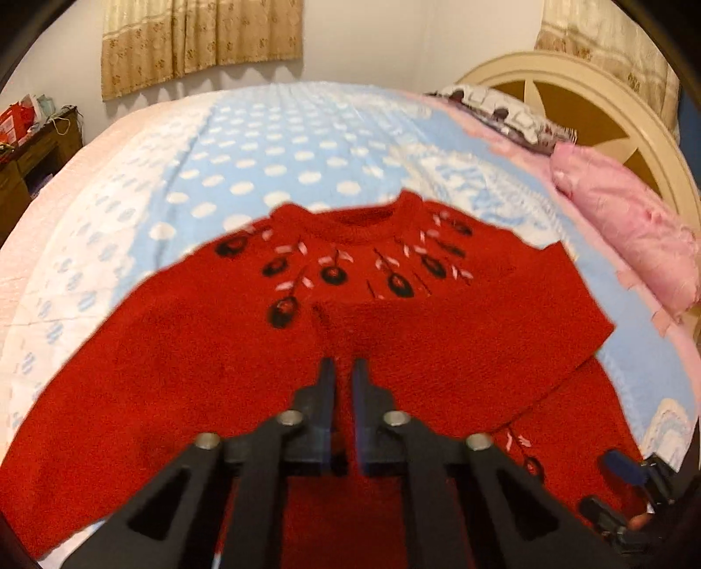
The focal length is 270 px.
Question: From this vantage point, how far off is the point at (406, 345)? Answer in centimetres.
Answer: 16.0 centimetres

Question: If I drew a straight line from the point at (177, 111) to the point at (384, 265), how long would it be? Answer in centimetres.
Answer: 86.5 centimetres

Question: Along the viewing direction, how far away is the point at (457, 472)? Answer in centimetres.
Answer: 6.3 centimetres

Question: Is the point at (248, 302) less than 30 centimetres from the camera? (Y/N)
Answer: Y

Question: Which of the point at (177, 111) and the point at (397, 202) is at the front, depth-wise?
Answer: the point at (397, 202)

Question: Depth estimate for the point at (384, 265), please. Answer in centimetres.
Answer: 23.2 centimetres

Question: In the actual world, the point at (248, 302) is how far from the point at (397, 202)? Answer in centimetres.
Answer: 19.3 centimetres

